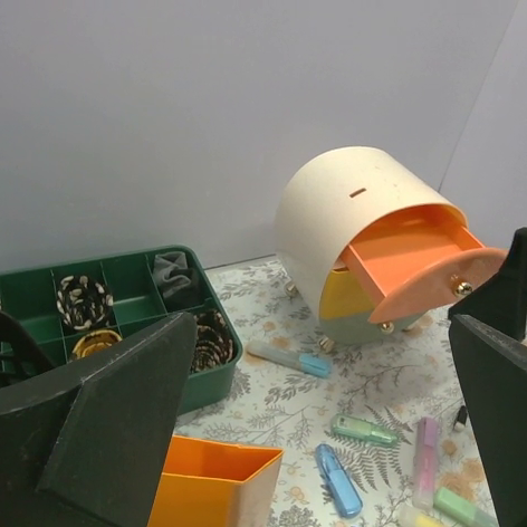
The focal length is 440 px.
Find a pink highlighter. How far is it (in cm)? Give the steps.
Location: (428, 429)
Edge pixels: (423, 509), (428, 418)
Apparent span = sqrt((428 - 423)^2 + (509 - 418)^2) = 91 px
Actual span ≈ 11.2 cm
Distance from the camera = focal length * actual span / apparent span = 440 * 11.2 / 91 = 54.2 cm
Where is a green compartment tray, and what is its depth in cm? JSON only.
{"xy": [28, 290], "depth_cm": 56.3}
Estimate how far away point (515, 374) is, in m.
0.10
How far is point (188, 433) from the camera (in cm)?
51.6
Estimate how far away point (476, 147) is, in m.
0.89
